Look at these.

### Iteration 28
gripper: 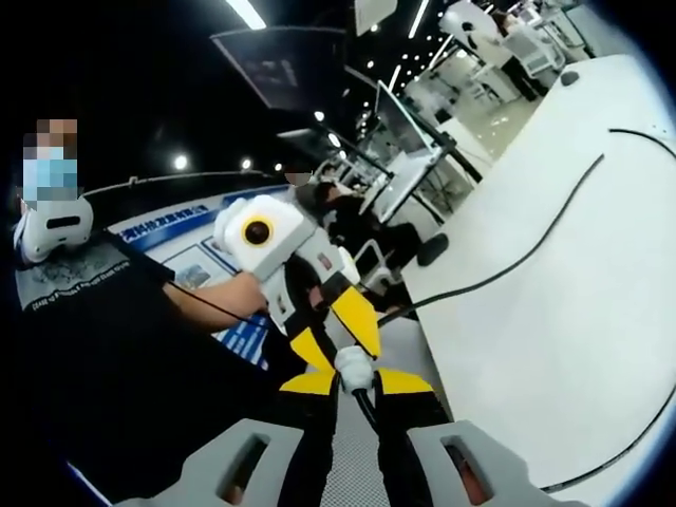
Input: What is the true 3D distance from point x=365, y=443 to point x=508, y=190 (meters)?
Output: 0.537 m
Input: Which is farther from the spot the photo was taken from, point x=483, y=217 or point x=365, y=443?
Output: Point x=483, y=217

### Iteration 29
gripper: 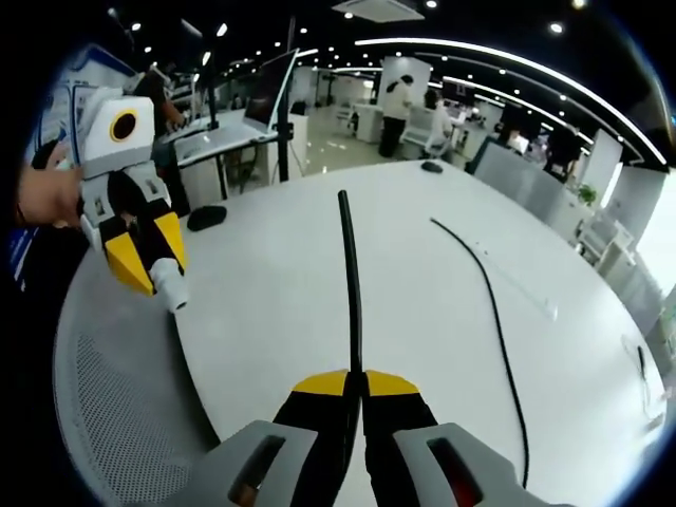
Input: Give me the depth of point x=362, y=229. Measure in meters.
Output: 0.464 m
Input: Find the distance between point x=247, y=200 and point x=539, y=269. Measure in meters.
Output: 0.807 m
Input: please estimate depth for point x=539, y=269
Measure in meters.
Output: 0.450 m
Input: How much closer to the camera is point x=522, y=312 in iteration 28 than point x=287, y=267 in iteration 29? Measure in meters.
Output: 0.146 m
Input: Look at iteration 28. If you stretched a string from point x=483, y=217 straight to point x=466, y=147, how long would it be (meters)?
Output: 1.599 m
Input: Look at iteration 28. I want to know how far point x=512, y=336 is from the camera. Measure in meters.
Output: 0.212 m
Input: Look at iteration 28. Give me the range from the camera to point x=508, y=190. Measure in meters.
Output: 0.385 m
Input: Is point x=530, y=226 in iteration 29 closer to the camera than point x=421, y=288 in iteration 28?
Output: No
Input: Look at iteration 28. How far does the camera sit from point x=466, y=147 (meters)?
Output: 1.544 m
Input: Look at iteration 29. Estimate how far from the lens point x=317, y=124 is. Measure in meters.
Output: 4.297 m
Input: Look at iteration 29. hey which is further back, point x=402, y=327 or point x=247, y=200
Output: Point x=247, y=200
